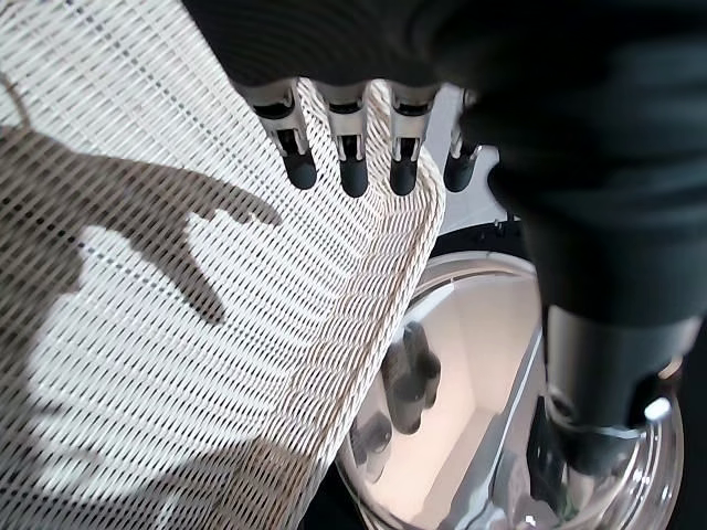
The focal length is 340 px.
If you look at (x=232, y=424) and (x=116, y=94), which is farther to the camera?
(x=232, y=424)

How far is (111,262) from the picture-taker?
203 mm

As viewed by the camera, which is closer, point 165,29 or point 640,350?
point 640,350

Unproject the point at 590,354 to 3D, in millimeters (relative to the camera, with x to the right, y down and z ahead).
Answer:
(44, 14, 66)

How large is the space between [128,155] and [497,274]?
0.307m

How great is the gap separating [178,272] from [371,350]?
160 millimetres

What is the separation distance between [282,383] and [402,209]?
20.8 centimetres

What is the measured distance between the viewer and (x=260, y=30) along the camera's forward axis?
66 millimetres

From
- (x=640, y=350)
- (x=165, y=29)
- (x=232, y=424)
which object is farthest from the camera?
(x=232, y=424)

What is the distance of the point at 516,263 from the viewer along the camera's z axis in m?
0.319

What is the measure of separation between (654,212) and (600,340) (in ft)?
0.081

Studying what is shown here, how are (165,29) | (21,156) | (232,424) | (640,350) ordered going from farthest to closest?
(232,424)
(165,29)
(21,156)
(640,350)

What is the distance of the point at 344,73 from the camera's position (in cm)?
7.3

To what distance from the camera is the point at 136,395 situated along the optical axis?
0.721 feet

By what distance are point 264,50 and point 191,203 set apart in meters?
0.188

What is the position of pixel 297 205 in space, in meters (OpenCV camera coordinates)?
(-0.056, -0.067, 0.291)

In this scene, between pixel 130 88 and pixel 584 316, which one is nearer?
pixel 584 316

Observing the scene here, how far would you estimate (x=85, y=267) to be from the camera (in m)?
0.195

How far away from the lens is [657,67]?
0.043m

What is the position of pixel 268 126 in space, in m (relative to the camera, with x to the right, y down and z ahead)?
(-0.033, -0.055, 0.119)

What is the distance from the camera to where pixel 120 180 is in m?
0.203

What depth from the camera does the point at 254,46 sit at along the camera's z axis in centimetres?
7.1

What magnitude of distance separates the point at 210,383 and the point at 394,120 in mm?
221
